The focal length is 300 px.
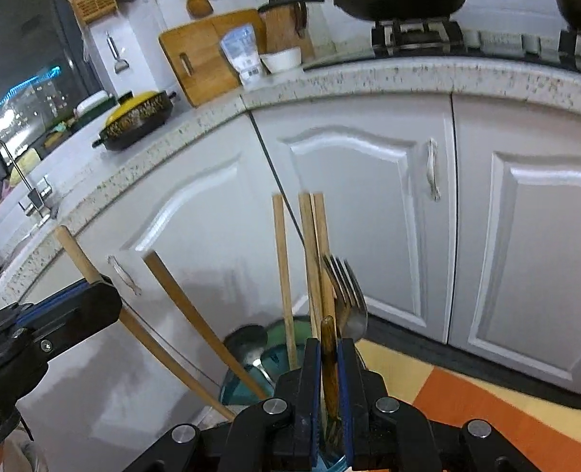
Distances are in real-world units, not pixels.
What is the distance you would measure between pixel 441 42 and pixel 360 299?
0.638 meters

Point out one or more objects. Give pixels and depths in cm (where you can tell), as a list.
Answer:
- fork [346,288]: 16.4 cm
- chopstick [81,259]: 9.5 cm
- checked cloth [511,436]
- dark wooden-handled utensil [329,355]: 11.5 cm
- blue-green cup [243,393]: 21.1 cm

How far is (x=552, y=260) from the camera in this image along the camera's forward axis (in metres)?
0.342

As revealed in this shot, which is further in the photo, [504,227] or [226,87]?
[226,87]

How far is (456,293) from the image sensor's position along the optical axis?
1.843 feet

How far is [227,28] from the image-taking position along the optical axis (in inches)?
30.64

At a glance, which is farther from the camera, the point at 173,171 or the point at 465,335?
the point at 465,335

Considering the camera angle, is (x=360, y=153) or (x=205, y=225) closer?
(x=360, y=153)

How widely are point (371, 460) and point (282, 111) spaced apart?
60.8 cm

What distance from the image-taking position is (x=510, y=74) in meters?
0.234

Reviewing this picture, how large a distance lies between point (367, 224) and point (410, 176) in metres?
0.183

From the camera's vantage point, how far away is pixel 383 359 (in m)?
0.301

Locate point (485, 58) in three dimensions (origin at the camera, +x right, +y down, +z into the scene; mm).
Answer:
(256, -262, 289)

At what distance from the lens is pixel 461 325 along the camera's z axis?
0.616 metres

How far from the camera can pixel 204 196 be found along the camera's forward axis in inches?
24.52

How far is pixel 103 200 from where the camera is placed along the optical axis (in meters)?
0.446

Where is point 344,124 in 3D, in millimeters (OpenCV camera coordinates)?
(92, -203, 498)

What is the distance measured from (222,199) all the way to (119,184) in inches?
9.72
